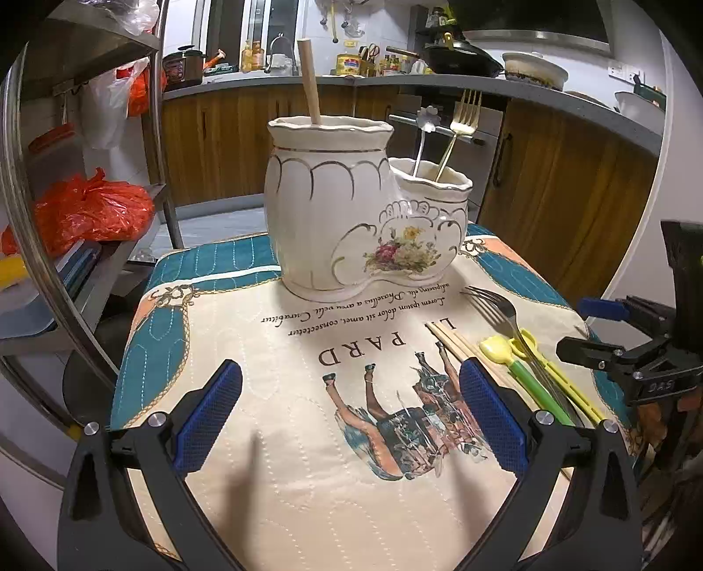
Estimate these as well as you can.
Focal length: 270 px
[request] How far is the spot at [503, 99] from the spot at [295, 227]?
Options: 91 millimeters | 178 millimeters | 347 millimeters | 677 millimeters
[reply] 677 millimeters
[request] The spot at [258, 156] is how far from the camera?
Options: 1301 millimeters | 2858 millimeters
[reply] 1301 millimeters
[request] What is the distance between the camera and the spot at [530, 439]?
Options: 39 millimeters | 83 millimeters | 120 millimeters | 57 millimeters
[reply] 57 millimeters
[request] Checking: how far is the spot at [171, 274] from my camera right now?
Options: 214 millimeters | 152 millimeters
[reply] 214 millimeters
